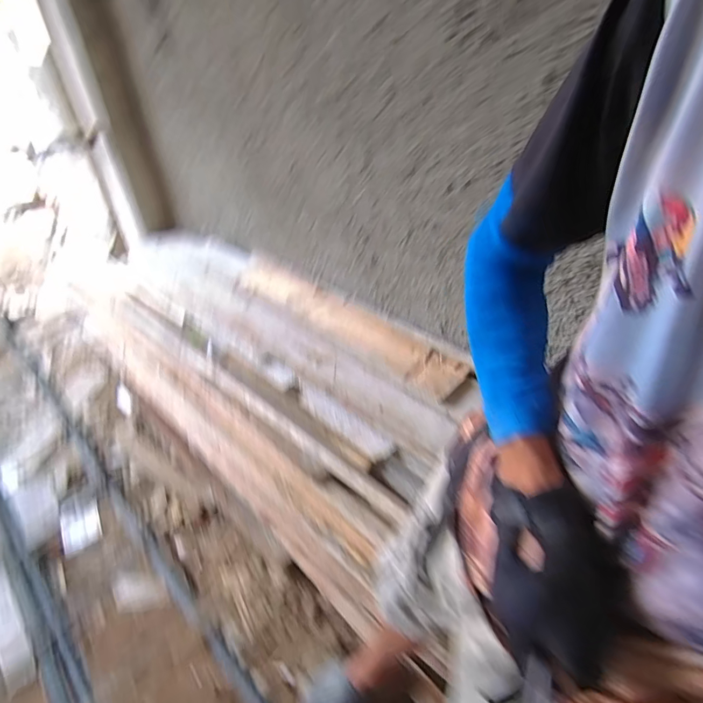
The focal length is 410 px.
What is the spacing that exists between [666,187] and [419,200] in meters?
1.009

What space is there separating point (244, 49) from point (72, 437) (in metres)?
1.540

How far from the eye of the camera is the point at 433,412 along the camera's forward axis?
115.2 centimetres

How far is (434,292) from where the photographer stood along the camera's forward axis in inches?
50.43

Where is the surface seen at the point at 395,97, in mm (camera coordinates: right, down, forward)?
(114, -663, 1078)

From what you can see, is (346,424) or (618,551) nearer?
(618,551)

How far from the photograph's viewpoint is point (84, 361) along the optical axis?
6.578 feet

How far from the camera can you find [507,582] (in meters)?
0.308

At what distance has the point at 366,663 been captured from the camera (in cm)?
96.9

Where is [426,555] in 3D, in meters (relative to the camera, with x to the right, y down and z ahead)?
(0.108, 0.293, 0.593)

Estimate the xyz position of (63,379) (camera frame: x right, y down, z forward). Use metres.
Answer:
(-1.304, 0.126, 1.874)

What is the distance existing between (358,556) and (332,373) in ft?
1.772

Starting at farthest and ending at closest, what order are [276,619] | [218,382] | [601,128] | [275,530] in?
[218,382], [275,530], [276,619], [601,128]

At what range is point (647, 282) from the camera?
0.779 feet

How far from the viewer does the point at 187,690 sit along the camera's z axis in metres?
1.061

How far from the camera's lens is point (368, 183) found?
125.8 centimetres

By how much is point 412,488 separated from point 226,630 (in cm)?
63.3

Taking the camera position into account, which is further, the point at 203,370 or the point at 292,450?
the point at 203,370

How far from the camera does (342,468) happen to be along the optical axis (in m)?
1.236

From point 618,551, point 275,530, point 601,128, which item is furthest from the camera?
point 275,530

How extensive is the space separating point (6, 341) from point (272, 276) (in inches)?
58.89

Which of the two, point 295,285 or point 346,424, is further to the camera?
point 295,285

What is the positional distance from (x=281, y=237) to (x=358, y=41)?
74.8cm
